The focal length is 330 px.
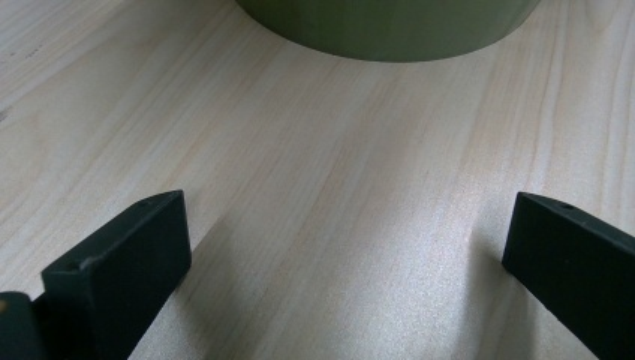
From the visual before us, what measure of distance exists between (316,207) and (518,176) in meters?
0.071

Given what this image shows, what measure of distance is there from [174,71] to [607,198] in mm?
165

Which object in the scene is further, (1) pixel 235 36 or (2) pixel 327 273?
(1) pixel 235 36

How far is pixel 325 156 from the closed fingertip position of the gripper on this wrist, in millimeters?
17

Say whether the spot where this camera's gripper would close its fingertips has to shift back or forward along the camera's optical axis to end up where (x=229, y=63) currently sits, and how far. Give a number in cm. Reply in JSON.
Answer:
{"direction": "forward", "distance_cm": 2.0}

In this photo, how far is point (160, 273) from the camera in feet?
0.238

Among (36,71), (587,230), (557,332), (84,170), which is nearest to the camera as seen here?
(587,230)

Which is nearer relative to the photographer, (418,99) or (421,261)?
(421,261)

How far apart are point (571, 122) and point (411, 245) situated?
8.2 centimetres

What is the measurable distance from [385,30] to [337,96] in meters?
0.029

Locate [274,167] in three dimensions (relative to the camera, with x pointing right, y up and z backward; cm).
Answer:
(-1.5, 0.4, -11.2)

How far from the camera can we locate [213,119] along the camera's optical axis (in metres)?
0.121

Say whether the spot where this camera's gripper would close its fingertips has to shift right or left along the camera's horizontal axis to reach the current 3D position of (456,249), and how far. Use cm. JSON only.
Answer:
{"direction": "right", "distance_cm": 3.3}

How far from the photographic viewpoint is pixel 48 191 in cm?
10.7

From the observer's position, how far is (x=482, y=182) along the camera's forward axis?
0.110 meters

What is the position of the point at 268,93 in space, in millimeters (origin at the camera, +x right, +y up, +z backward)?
(-19, 34, -127)

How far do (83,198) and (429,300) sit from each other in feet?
0.374

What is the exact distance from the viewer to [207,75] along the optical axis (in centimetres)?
13.1

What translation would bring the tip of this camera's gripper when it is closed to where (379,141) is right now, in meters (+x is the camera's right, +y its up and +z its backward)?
(0.013, 0.021, -0.004)

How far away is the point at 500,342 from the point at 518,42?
4.82 inches

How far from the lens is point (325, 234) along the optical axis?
0.335ft

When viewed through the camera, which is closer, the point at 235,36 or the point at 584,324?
the point at 584,324

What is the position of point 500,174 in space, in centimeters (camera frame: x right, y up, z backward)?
(6.3, 0.2, -11.1)

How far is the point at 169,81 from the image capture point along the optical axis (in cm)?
12.9

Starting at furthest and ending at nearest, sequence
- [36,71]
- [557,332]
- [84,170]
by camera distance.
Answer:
[36,71], [84,170], [557,332]

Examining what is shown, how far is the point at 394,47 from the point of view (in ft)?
0.415

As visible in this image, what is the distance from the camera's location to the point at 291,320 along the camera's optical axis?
0.298 feet
